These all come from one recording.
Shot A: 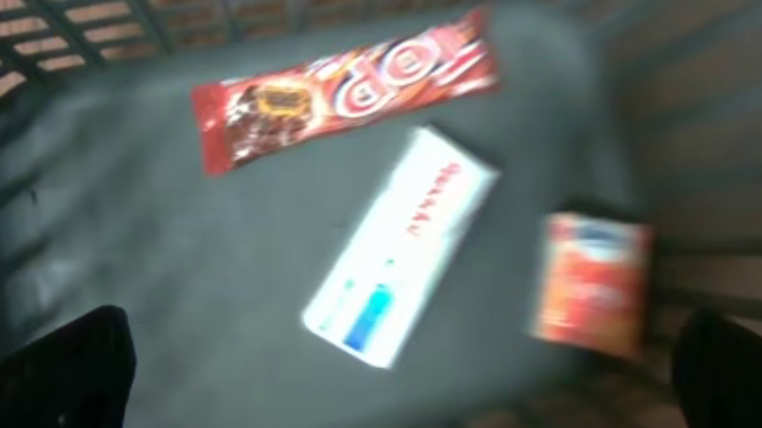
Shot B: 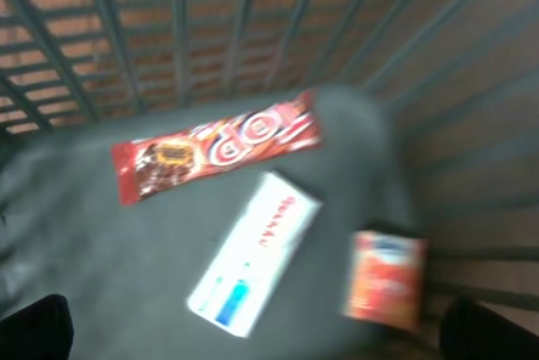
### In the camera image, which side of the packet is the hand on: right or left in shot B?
right

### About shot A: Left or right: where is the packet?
left

